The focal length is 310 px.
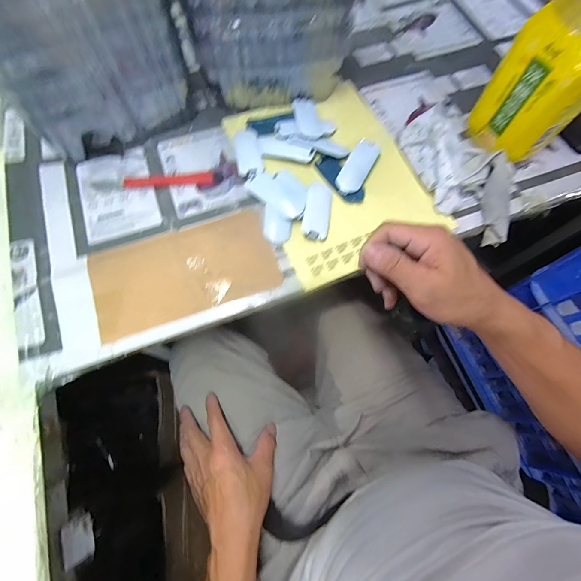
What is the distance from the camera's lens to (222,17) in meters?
0.34

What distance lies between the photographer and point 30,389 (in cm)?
30.2

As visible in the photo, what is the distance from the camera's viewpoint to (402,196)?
395 millimetres

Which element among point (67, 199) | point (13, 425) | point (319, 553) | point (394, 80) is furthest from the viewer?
point (394, 80)

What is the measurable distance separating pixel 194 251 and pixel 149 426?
56.1cm

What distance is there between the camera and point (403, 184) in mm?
404

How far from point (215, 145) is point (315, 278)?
240 mm

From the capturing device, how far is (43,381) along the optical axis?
309 millimetres

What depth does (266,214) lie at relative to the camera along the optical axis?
1.232 feet

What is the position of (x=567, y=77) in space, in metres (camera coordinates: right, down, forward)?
(0.275, -0.212, 0.303)

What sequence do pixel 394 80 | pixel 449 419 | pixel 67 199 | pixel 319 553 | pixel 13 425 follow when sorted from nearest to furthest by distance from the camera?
pixel 13 425, pixel 319 553, pixel 67 199, pixel 449 419, pixel 394 80

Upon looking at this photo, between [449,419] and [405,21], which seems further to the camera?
[405,21]

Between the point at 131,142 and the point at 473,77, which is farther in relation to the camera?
the point at 473,77

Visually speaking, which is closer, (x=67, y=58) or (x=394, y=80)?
(x=67, y=58)

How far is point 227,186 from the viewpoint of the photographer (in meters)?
0.40

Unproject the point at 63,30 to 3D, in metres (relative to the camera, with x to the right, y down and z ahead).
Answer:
(-0.217, -0.248, 0.291)

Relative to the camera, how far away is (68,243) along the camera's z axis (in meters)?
0.36

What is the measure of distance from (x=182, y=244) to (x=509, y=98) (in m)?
0.42

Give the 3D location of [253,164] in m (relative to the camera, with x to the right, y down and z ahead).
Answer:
(-0.048, -0.165, 0.398)

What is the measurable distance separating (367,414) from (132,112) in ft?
1.70

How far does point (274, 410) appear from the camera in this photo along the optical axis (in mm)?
453

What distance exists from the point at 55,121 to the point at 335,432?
53.9 centimetres

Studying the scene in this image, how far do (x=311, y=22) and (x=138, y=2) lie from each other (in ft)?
0.60
